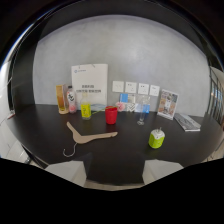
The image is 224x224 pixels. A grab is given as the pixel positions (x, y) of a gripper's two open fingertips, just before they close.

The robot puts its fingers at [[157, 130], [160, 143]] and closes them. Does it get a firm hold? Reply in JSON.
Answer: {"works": true}

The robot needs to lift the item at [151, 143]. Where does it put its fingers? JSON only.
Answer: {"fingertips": [[148, 133], [165, 139]]}

